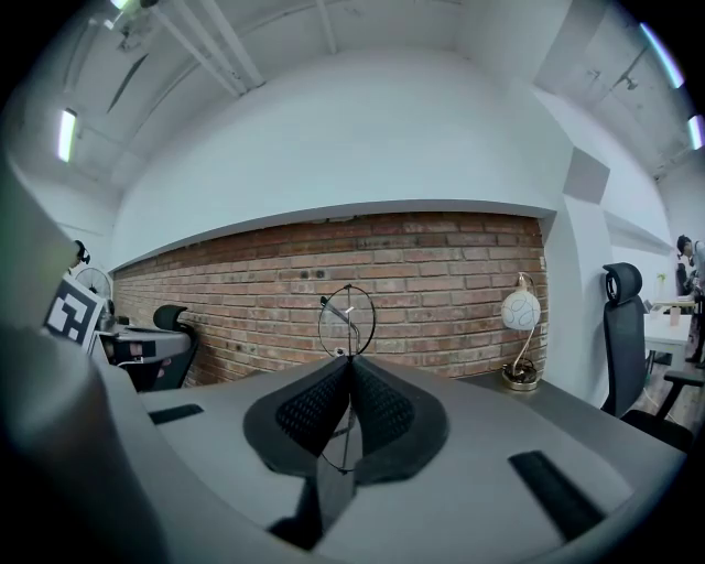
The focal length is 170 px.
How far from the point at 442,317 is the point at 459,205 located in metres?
0.425

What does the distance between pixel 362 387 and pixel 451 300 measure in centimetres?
61.8

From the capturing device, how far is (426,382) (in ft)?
0.234

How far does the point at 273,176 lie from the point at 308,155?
0.173 m

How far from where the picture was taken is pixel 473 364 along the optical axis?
1.795 feet

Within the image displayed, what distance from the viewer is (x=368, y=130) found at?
55.5 cm

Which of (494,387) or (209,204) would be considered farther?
(209,204)

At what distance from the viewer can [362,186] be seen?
534mm

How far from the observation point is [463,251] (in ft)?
1.954

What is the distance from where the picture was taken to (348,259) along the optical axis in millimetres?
663

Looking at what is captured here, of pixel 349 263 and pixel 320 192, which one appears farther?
pixel 349 263

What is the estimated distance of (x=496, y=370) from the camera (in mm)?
523

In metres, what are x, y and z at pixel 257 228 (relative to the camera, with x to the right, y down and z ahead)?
(-0.445, -0.239, 0.689)

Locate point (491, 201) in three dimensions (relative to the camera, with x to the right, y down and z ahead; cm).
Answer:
(49.5, -28.5, 46.3)

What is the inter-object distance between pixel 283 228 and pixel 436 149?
0.731 m

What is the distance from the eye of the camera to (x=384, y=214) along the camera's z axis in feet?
2.150

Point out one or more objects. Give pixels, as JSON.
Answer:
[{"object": "glasses", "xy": [347, 318]}]

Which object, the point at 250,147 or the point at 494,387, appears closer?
the point at 494,387
